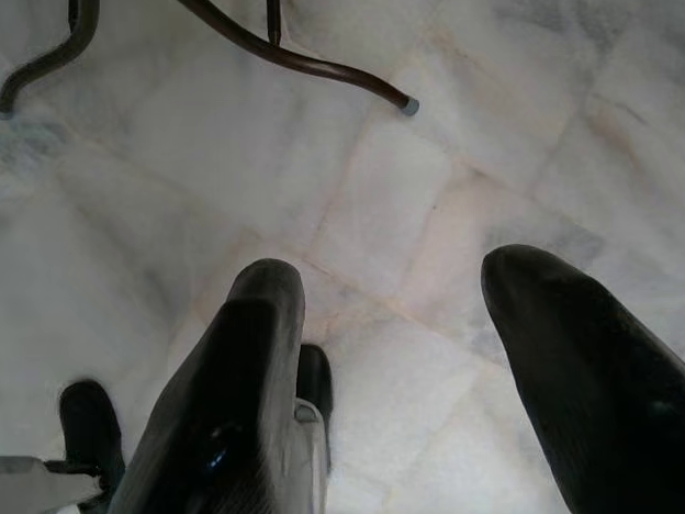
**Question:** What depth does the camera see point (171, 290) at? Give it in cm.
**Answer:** 66

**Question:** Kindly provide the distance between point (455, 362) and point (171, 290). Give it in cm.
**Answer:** 44

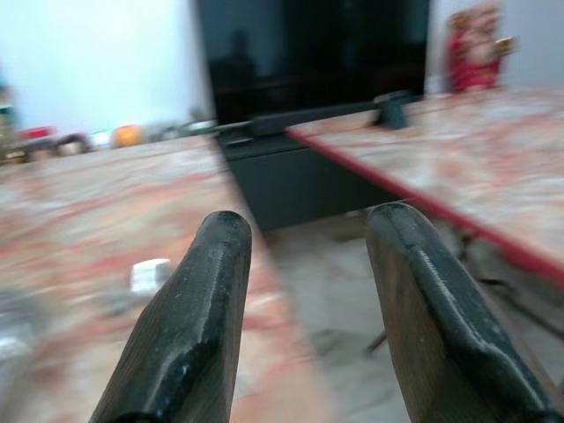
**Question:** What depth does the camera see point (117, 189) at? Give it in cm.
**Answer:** 65

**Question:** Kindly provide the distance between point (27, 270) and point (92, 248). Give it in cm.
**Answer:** 7

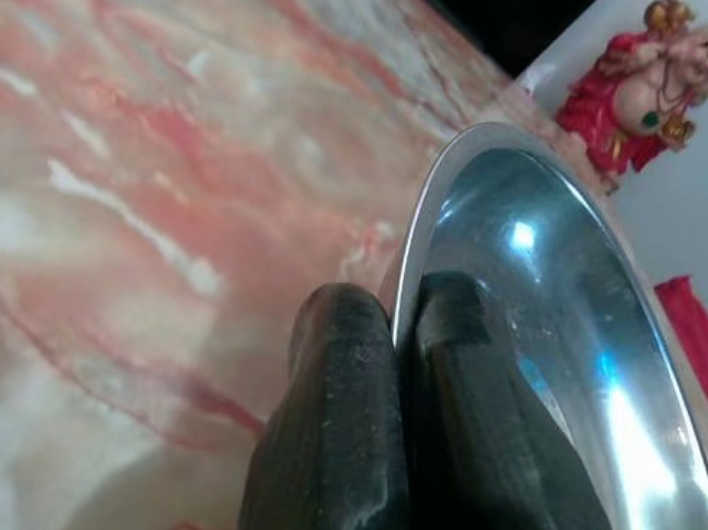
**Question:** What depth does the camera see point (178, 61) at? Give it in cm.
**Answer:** 30

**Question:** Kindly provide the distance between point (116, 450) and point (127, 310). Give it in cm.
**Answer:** 5

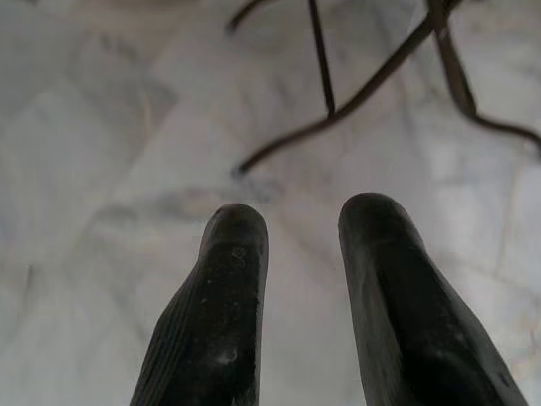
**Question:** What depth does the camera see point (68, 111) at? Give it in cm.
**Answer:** 93

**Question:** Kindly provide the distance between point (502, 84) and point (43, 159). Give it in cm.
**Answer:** 103

